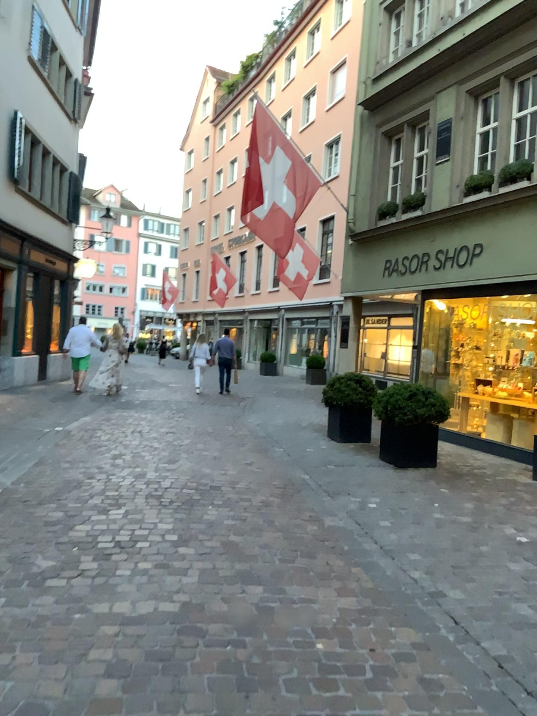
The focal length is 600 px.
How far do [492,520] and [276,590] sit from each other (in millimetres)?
2355

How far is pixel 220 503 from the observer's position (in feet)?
15.5

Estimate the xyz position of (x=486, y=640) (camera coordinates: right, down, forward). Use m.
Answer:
(1.05, 1.39, 2.87)

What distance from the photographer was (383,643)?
275 cm

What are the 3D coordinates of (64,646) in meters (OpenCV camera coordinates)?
(-0.84, 1.22, 2.46)

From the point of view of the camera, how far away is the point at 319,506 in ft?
16.0

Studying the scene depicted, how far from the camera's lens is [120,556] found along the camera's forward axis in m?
3.51

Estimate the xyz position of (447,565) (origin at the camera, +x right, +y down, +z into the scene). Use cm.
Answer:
(116, 138, 384)

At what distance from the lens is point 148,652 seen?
2465 mm

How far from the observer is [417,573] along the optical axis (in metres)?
3.68

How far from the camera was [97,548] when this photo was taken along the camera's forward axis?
363 centimetres

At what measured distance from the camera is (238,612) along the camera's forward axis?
2896 millimetres

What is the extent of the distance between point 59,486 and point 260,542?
1978mm

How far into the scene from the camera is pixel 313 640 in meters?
2.71
